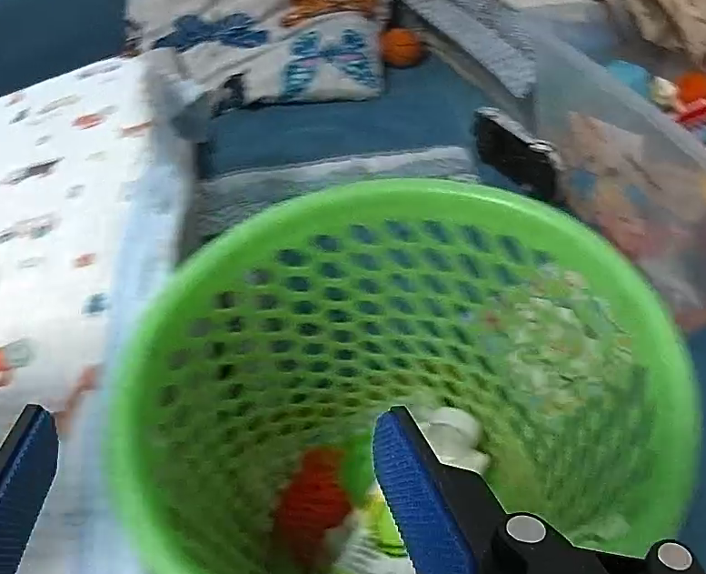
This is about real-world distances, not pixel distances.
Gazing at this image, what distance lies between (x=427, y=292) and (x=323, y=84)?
31.11 inches

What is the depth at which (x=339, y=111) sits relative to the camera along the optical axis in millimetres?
1034

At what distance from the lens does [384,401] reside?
0.45m

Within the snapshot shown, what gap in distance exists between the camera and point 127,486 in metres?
0.20

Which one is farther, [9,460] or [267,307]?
[267,307]

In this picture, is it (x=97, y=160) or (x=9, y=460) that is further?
(x=97, y=160)

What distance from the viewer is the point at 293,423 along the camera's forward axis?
0.41m

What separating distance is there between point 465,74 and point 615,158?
1.818 ft

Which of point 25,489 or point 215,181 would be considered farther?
point 215,181

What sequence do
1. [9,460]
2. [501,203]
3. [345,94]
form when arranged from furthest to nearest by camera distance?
[345,94] > [501,203] > [9,460]

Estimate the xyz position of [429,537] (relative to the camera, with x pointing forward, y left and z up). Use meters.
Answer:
(0.089, -0.015, -0.042)

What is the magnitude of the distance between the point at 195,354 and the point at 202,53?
0.96 metres

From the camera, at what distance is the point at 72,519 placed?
0.20 meters

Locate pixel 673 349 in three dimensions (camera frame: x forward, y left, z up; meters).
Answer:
(0.235, -0.156, -0.030)

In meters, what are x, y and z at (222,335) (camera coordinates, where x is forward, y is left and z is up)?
(0.314, 0.074, -0.028)

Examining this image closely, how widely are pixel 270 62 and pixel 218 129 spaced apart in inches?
6.96

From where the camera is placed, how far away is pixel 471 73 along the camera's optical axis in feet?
3.45

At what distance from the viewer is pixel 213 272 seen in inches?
11.73

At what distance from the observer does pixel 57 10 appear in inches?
41.86

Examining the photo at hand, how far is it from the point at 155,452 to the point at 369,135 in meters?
0.82

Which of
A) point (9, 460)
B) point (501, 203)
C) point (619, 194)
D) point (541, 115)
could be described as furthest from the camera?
point (541, 115)

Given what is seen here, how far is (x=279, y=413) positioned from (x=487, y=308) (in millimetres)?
160

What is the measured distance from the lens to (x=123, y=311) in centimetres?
28.3
